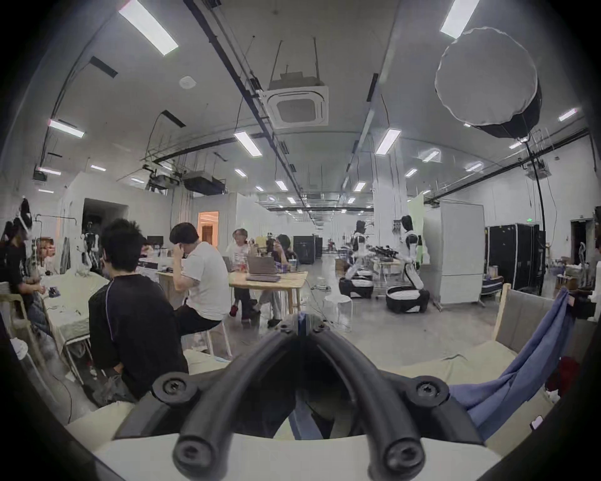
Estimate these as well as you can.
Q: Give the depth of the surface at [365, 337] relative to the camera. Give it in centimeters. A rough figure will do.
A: The surface at [365, 337] sits about 180 cm away.
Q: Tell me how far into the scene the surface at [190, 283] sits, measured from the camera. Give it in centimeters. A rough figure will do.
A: It's roughly 103 cm from the lens.
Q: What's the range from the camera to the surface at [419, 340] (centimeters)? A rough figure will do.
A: 152 cm.
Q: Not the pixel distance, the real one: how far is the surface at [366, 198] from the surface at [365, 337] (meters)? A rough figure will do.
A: Roughly 6.61 m in a straight line.
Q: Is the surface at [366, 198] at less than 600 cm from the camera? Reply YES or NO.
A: NO.
